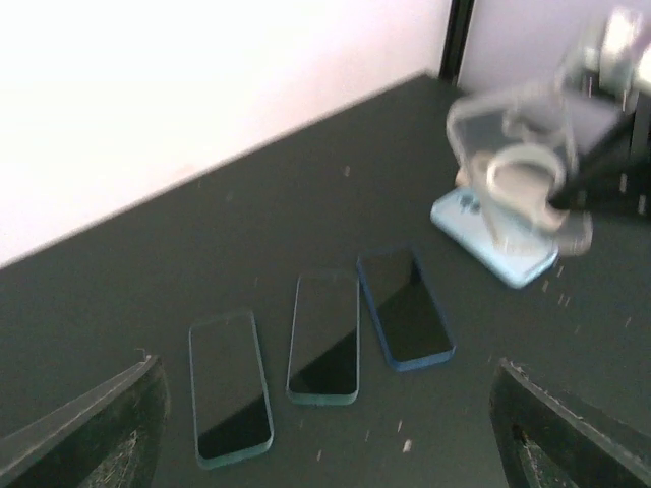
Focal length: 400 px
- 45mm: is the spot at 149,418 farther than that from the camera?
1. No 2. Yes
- 2.
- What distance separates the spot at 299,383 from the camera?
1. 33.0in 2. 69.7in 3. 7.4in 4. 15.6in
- 4.
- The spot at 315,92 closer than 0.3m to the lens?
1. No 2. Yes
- 1.
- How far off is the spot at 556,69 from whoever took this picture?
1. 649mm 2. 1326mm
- 1.
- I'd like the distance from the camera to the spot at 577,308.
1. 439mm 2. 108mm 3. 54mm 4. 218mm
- 1.
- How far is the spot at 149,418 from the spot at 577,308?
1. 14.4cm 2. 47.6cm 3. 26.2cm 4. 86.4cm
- 2.
